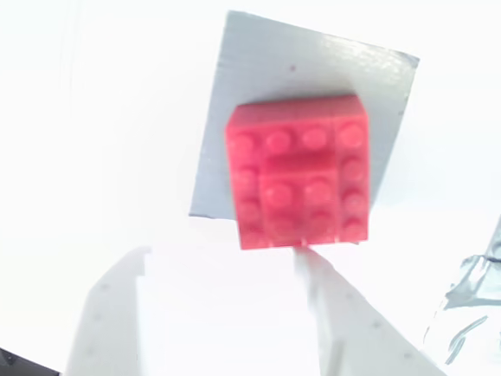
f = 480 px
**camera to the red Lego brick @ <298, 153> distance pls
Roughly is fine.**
0.11 m

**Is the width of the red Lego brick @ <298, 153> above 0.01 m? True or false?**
true

